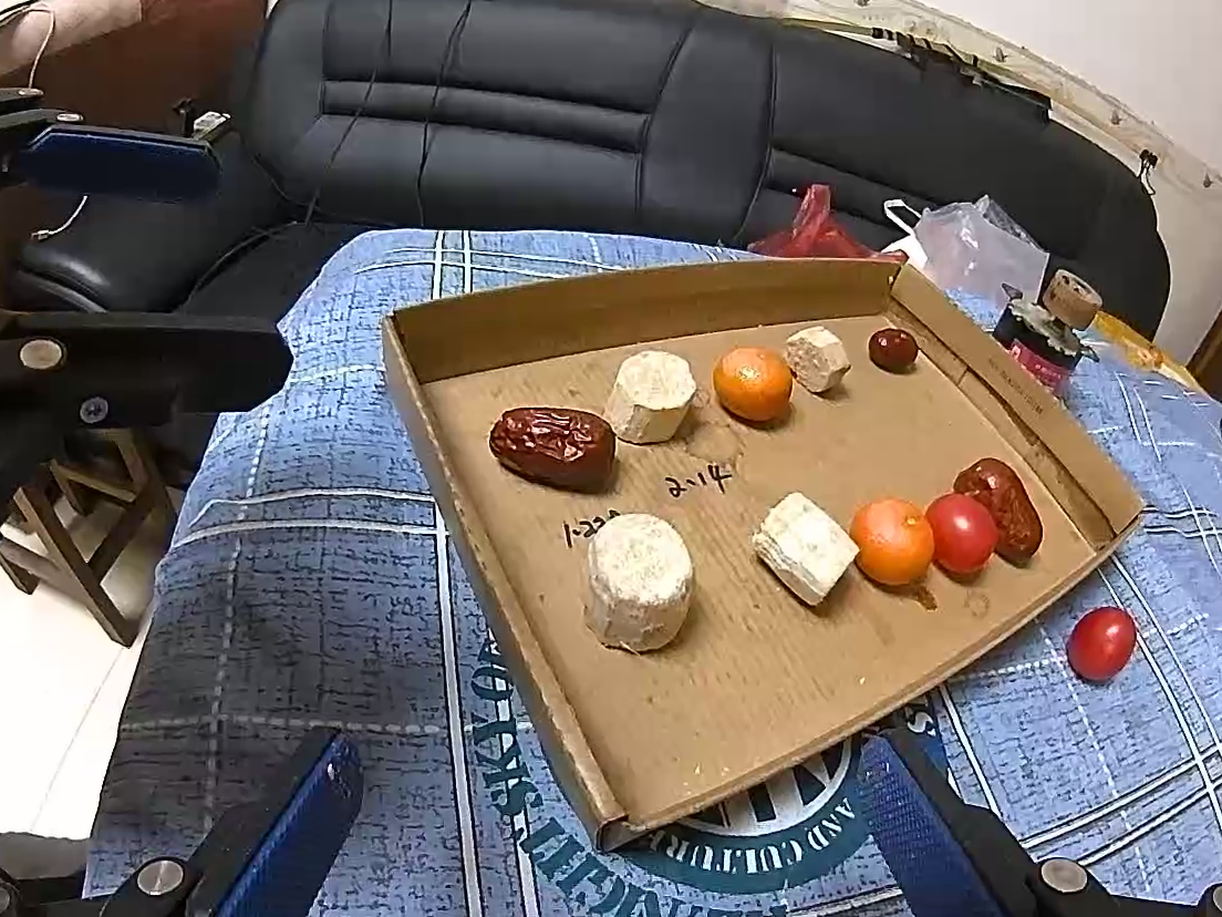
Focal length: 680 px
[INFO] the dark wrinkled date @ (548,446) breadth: 1.0 inches
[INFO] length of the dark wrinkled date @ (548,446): 1.8 inches
